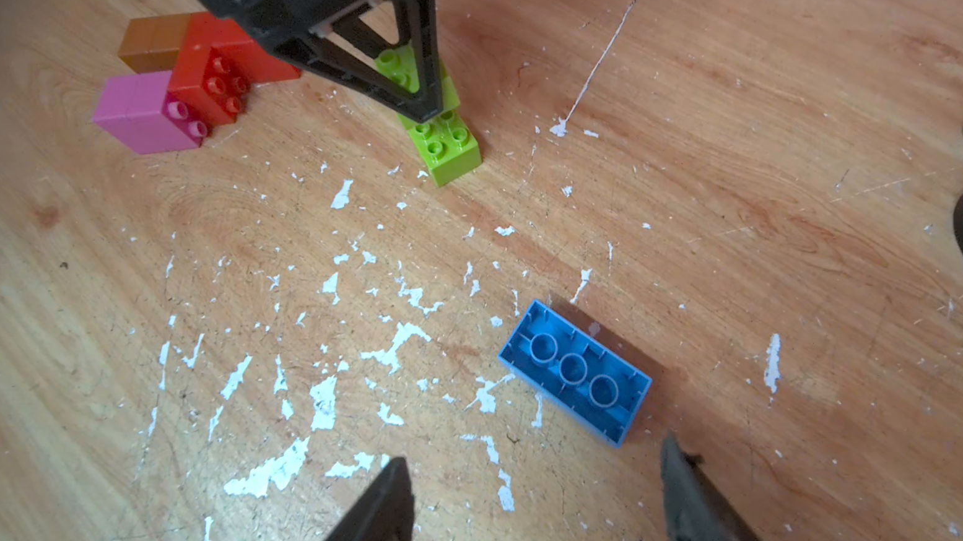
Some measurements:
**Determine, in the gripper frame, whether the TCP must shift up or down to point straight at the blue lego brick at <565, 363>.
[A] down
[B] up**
A

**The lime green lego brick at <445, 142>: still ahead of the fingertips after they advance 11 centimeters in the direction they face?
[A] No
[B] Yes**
B

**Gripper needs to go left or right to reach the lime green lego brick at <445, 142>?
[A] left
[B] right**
A

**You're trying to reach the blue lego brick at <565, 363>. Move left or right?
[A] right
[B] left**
A

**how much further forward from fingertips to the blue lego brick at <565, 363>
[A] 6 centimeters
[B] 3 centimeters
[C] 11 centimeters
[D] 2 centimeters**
C

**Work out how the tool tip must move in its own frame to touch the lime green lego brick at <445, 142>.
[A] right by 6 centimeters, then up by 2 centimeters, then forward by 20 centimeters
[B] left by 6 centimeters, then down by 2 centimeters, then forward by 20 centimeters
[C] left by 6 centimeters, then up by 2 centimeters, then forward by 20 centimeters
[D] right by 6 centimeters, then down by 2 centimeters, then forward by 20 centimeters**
C

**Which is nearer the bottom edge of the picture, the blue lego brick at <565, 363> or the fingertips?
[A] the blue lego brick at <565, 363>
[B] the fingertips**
B

